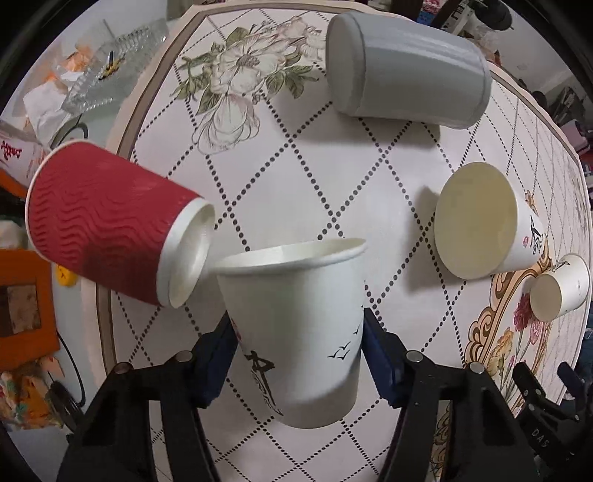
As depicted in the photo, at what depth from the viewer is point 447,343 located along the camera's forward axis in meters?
0.140

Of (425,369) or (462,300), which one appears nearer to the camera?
(425,369)

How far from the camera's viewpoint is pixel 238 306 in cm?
8.0

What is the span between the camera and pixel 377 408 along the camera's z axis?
136 mm

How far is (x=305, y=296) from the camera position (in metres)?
0.072

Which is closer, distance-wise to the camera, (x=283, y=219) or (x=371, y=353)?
(x=371, y=353)

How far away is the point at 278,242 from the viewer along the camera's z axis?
139 millimetres

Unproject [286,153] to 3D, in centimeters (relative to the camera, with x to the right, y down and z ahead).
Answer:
(-0.8, -6.5, 14.2)

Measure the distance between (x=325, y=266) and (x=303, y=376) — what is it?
4.6 cm

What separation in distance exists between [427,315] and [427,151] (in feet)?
0.411

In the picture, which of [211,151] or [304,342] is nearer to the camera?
[304,342]

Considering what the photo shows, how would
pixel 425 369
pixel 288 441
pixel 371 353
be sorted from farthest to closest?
1. pixel 288 441
2. pixel 371 353
3. pixel 425 369

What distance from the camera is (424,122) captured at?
147 millimetres

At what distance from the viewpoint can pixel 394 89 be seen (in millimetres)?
101

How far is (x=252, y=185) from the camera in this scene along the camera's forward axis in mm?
140

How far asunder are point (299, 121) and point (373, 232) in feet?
0.307

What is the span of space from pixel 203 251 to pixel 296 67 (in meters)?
0.166

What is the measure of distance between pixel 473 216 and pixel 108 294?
0.890 feet

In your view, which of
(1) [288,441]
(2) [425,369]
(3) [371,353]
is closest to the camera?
(2) [425,369]

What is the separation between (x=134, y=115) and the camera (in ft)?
0.456

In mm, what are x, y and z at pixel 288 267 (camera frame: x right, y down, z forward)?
(-3, 5, 69)

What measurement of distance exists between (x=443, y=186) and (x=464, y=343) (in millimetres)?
129

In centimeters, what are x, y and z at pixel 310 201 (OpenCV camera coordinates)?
(0.8, -3.1, 14.1)
